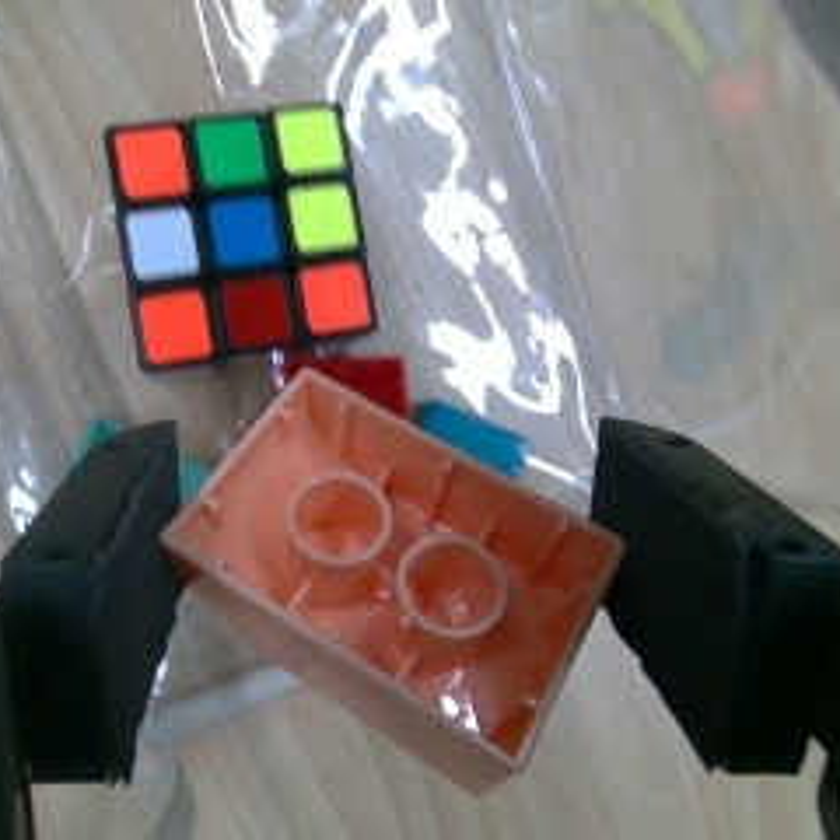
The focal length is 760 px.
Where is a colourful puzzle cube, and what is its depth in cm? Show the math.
Position in the image: (239, 239)
Endpoints: (223, 116), (258, 348)
Apparent size = sqrt((258 - 223)^2 + (348 - 116)^2) = 235 px
True size: about 5.3 cm
Distance = focal length * true size / apparent size = 760 * 5.3 / 235 = 17.1 cm
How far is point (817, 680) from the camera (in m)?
0.069
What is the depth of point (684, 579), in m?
0.077
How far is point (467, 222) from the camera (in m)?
0.242
